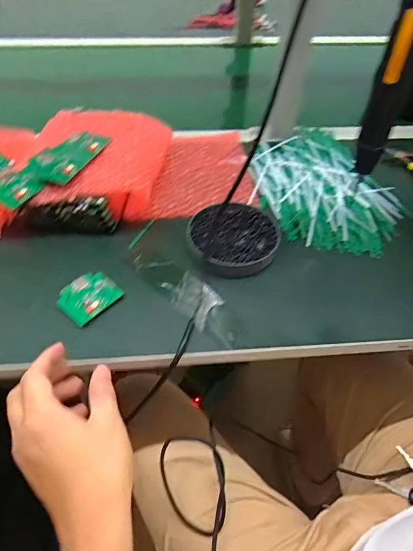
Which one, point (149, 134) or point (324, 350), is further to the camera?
point (149, 134)

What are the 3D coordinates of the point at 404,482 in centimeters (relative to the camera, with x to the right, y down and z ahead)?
(24.4, 25.6, 49.5)

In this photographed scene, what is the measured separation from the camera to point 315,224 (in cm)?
54.5

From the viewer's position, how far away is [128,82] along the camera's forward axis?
1.129 metres

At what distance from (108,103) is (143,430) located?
102.3 cm

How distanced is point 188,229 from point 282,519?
0.372 metres

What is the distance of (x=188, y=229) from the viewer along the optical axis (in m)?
0.527

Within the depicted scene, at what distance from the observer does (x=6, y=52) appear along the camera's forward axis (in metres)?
1.053

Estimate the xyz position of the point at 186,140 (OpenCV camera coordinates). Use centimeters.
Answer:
(-3.4, -23.0, 68.0)

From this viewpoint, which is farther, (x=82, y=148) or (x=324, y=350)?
(x=82, y=148)

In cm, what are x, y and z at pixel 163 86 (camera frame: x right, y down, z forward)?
(-12.3, -54.0, 114.4)

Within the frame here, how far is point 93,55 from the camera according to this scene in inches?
40.28

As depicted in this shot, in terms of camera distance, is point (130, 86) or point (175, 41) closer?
point (175, 41)

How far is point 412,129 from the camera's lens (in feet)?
2.389

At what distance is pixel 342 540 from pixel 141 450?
253mm

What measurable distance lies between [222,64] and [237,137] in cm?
47.6

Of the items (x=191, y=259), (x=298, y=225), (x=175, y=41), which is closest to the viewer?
(x=191, y=259)

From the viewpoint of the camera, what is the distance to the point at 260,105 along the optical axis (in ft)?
3.788

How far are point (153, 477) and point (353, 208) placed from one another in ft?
1.469

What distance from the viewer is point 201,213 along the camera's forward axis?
0.544 m

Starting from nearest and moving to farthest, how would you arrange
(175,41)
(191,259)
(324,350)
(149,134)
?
1. (324,350)
2. (191,259)
3. (149,134)
4. (175,41)

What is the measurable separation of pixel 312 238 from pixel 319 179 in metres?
0.124

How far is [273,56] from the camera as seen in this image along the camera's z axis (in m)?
0.962
